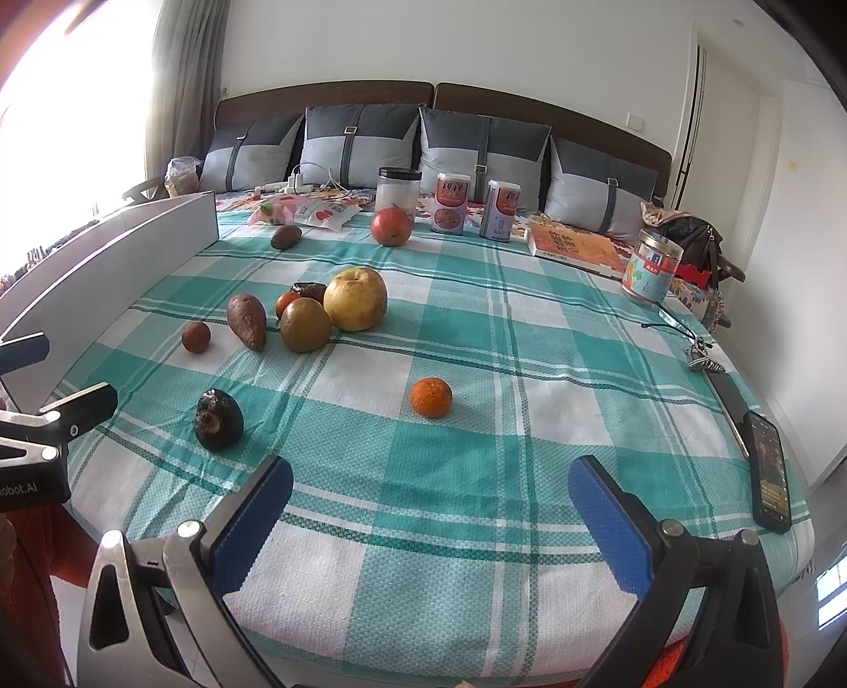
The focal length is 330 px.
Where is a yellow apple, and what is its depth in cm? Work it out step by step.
Location: (357, 297)
Edges: (323, 299), (387, 299)
Span in the image = 387 - 323 = 64 px
True span ≈ 6.2 cm
Distance = focal length * true span / span in the image = 330 * 6.2 / 64 = 32.0 cm
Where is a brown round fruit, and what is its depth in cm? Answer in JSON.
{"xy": [304, 323], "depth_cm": 26.6}
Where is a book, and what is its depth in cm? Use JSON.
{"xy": [589, 252], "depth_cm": 58.3}
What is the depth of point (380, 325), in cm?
33.3
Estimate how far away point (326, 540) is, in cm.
16.1
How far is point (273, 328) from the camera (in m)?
0.309
